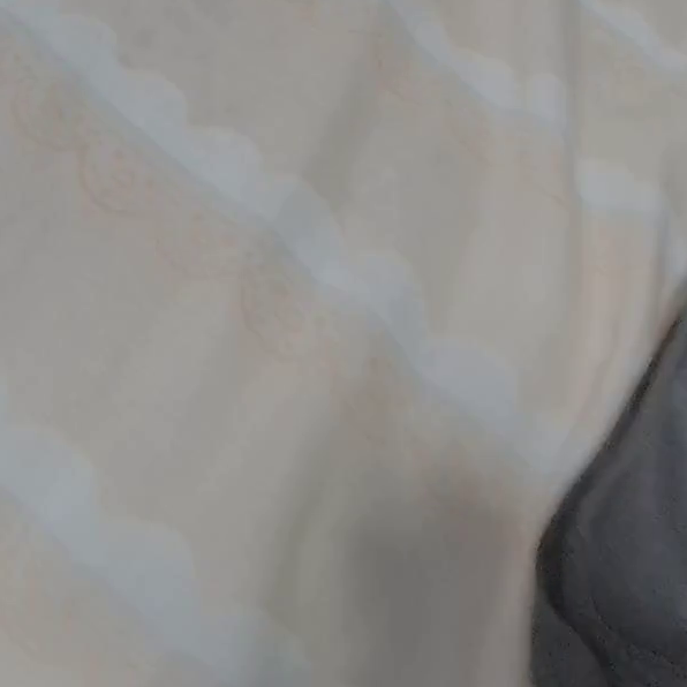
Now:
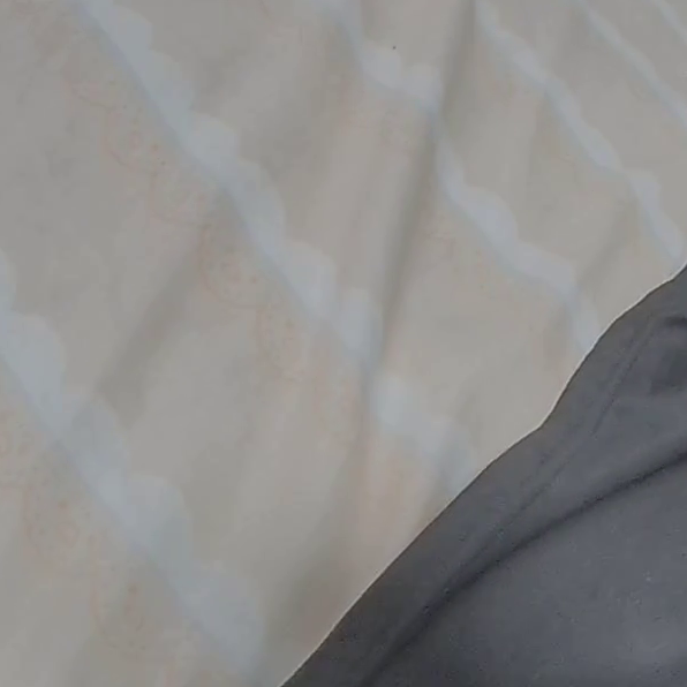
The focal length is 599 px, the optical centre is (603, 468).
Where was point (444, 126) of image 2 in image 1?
out of view
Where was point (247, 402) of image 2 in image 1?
[456, 183]
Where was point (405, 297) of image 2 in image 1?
[579, 90]
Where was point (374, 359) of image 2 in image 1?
[567, 141]
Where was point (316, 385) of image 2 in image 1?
[520, 165]
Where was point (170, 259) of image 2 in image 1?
[346, 66]
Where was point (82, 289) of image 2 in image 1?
[261, 98]
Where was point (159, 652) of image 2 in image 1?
[411, 431]
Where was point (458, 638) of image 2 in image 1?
out of view
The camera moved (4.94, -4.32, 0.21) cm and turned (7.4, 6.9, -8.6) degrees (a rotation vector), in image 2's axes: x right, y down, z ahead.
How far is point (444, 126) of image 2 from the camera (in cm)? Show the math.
Match in image 1: out of view, so can't triangulate
Depth by eye ≈ 20.0 cm
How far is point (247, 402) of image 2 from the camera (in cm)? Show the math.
Match in image 1: (456, 183)
Lens distortion: too large to triangulate
Depth by eye ≈ 14.4 cm
